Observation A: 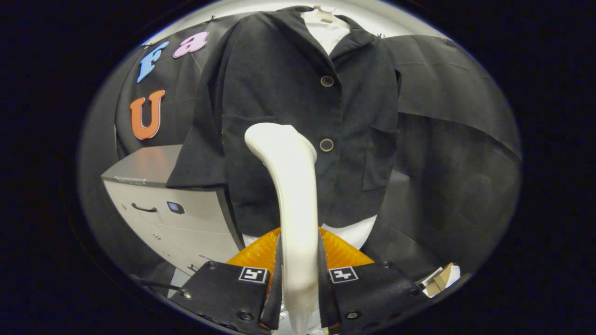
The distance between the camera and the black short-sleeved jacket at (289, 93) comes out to 20.1 cm.
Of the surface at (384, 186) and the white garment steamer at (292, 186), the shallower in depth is the white garment steamer at (292, 186).
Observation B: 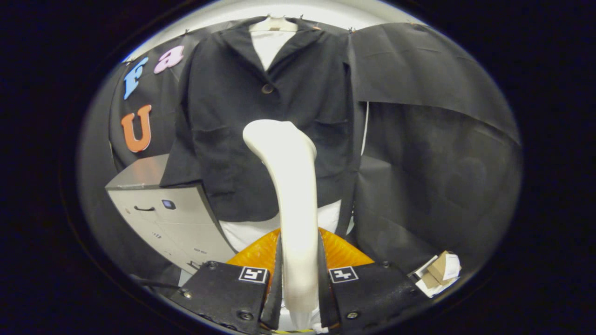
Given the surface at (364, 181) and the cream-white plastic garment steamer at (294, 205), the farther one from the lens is the surface at (364, 181).
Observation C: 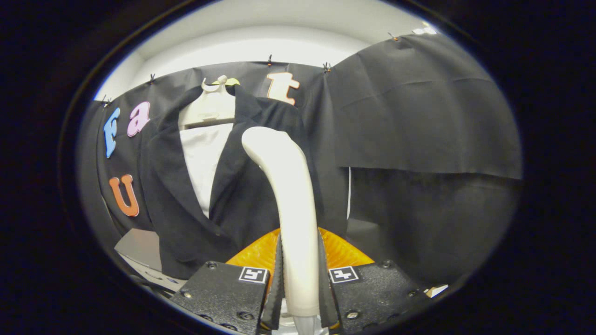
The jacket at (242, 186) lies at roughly 25.4 cm from the camera.
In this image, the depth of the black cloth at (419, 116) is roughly 36.5 cm.
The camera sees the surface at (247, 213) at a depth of 25.8 cm.
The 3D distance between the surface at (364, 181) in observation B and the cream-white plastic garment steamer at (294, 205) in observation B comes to 94.2 cm.
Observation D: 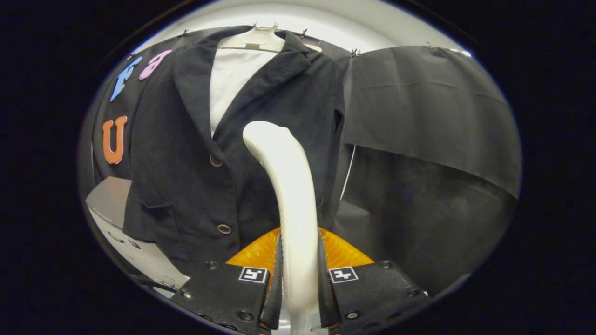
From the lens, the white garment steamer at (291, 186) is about 11.9 cm away.
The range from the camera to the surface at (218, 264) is 6.0 cm.
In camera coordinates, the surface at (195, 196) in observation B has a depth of 29.3 cm.
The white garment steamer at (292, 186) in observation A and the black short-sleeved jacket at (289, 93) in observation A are 17.0 cm apart.
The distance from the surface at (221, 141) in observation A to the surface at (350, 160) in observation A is 24.9 cm.
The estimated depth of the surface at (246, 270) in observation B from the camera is 6.2 cm.
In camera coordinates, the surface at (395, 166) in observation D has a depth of 57.0 cm.
